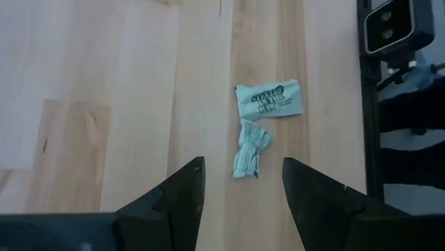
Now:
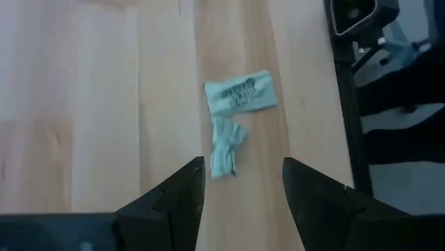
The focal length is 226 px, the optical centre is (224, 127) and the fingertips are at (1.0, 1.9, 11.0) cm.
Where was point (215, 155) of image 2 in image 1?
[240, 156]
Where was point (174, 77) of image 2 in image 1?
[208, 76]
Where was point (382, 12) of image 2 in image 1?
[417, 37]
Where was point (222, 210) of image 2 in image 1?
[241, 210]
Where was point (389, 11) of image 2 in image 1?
[425, 36]
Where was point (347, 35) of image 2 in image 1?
[377, 54]
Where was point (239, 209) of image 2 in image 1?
[257, 210]
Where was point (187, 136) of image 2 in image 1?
[215, 135]
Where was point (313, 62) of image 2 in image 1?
[341, 76]
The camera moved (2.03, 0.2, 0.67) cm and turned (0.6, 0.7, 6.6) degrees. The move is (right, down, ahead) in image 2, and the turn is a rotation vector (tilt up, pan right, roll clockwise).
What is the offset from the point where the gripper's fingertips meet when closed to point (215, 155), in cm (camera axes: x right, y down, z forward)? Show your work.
Same point in image 1: (240, 156)
Lens distortion: small
With the camera's turn undone = (240, 156) rotated by (-0.6, -0.7, -6.6) degrees = (241, 157)
Disparity in x = 241 − 215 = 26 px
Pixels from centre = 241 − 224 = 17 px
Depth = (focal length × move right − pixels from centre × move ahead) ÷ disparity = (226 × 2.03 − 17 × 0.67) ÷ 26 = (458.78 − 11.39) ÷ 26 = 447.39 ÷ 26 = 17.2 cm
Right of the camera = (x − centre x) × depth ÷ focal length = (215 − 224) × 17.2 ÷ 226 = -0.7 cm
Down from the camera = (y − centre y) × depth ÷ focal length = (155 − 127) × 17.2 ÷ 226 = 2.1 cm
From the fingertips = (right, down, depth) − fingertips = (-0.7, 2.1, 17.2) − (1.0, 1.9, 11.0) = (-1.7, 0.2, 6.2) cm
Between the fingers? no
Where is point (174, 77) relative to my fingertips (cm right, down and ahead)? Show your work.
Same point in image 1: (208, 76)
Lens distortion: small
With the camera's turn undone = (208, 76) rotated by (-0.6, -0.7, -6.6) degrees = (200, 81)
Disparity in x = 200 − 174 = 26 px
Pixels from centre = 200 − 224 = -24 px
Depth = (focal length × move right − pixels from centre × move ahead) ÷ disparity = (226 × 2.03 − (-24) × 0.67) ÷ 26 = (458.78 − (-16.08)) ÷ 26 = 474.86 ÷ 26 = 18.3 cm
Right of the camera = (x − centre x) × depth ÷ focal length = (174 − 224) × 18.3 ÷ 226 = -4.0 cm
Down from the camera = (y − centre y) × depth ÷ focal length = (77 − 127) × 18.3 ÷ 226 = -4.0 cm
From the fingertips = (right, down, depth) − fingertips = (-4.0, -4.0, 18.3) − (1.0, 1.9, 11.0) = (-5.0, -5.9, 7.3) cm
Between the fingers? no
